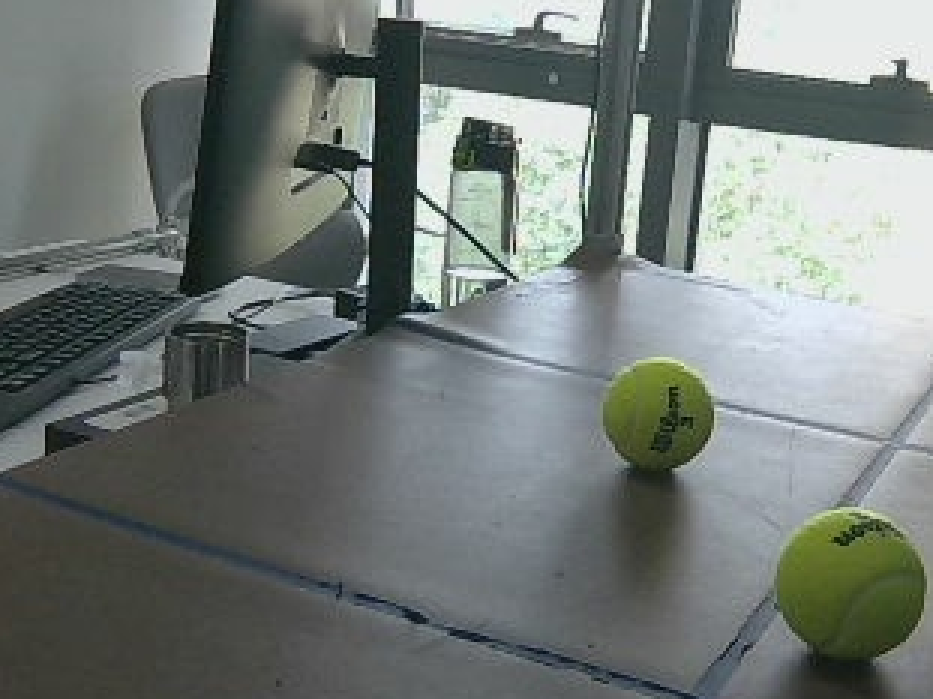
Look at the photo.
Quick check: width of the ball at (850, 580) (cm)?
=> 6.6 cm wide.
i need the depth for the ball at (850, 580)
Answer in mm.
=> Approximately 607 mm.
